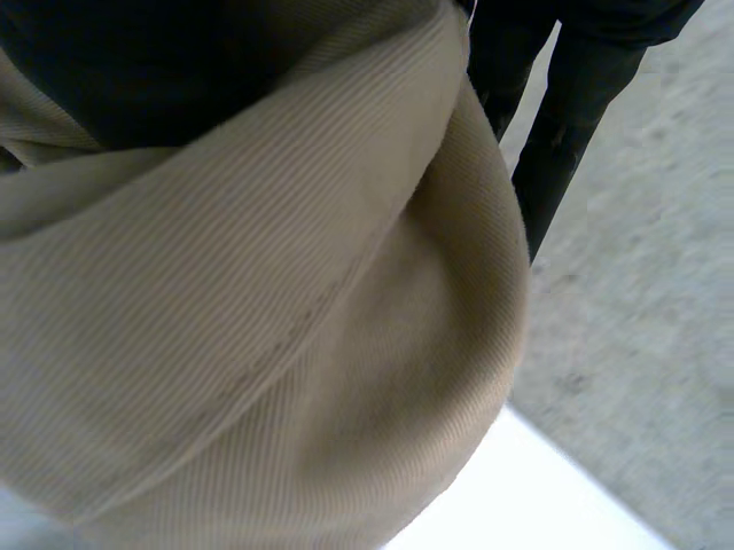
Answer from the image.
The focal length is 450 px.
Input: What's the distance from my viewpoint to point (668, 50)?
Output: Roughly 52.1 cm from the viewpoint.
